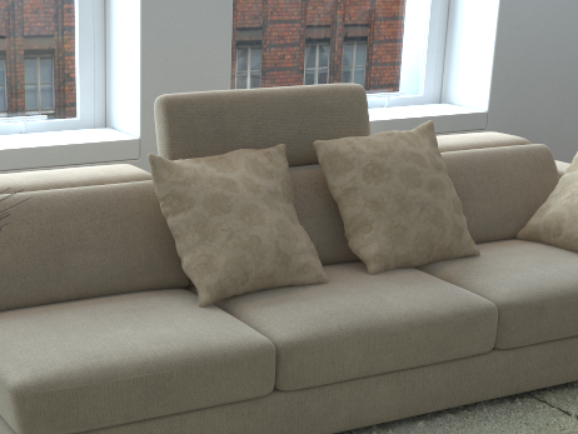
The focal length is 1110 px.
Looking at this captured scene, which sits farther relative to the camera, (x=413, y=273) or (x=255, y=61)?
(x=255, y=61)

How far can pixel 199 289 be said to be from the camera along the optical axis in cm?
327

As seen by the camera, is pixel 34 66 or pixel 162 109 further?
pixel 34 66

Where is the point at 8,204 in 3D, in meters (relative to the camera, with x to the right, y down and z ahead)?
(-0.83, -0.04, 3.22)

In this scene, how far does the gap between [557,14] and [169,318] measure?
2938 millimetres

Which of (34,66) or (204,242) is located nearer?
(204,242)

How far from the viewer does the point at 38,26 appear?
4340 mm

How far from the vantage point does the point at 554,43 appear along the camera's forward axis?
5.36 m

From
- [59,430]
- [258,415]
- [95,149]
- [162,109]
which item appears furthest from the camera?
[95,149]

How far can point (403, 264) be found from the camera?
3.72m

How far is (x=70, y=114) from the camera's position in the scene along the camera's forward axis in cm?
449

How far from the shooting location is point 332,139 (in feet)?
12.6

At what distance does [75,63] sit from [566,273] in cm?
206

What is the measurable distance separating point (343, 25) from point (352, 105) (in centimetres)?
130

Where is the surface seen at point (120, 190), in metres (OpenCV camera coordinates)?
(-0.52, -0.08, 3.42)

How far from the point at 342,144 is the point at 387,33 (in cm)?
164

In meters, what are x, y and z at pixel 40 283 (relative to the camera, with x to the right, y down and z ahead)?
(-0.72, 0.19, 3.19)

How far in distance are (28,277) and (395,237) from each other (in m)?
1.22

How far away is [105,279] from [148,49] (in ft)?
4.13

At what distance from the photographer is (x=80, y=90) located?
14.7 feet

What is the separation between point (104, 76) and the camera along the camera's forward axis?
14.9 feet

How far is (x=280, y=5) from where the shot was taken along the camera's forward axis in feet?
16.1

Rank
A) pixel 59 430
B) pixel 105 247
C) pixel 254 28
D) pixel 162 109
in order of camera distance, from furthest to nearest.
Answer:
pixel 254 28
pixel 162 109
pixel 105 247
pixel 59 430
